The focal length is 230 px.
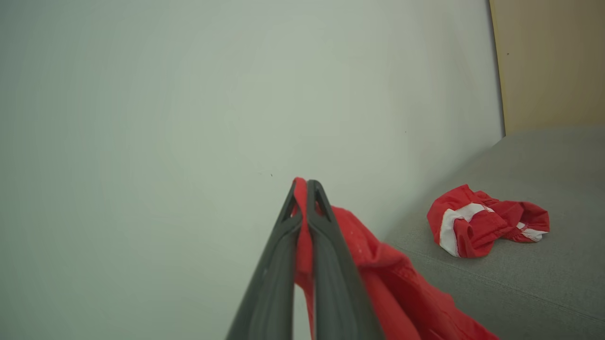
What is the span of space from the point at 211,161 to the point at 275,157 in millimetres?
157

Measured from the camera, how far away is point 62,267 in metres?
0.39

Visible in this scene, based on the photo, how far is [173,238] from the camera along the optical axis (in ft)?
1.60

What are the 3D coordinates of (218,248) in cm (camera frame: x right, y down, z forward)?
(-20.0, 16.0, 53.8)

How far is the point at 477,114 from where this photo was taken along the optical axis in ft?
3.76

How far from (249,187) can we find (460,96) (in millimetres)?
1066

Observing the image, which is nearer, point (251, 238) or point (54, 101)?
point (54, 101)

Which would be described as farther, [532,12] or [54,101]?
[532,12]

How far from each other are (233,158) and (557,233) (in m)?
0.70

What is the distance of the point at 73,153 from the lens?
15.42 inches

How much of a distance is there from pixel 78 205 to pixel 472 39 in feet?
5.13

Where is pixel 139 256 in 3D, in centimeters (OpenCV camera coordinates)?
(-33.5, 15.4, 45.6)

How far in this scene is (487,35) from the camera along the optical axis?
3.687ft

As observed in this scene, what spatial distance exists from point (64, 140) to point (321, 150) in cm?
55.7

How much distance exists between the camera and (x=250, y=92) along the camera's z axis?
549mm

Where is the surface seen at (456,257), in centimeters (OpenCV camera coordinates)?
(33.4, 16.8, 49.4)

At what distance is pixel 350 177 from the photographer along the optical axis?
2.427ft

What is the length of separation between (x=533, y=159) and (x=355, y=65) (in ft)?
2.29

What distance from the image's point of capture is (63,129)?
380 millimetres

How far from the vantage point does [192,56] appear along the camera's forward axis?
0.48 meters

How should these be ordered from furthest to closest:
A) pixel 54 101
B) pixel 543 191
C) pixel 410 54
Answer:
1. pixel 410 54
2. pixel 543 191
3. pixel 54 101

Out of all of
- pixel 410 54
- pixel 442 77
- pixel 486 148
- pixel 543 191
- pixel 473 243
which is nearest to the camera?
pixel 473 243

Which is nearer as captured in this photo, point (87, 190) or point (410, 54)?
point (87, 190)
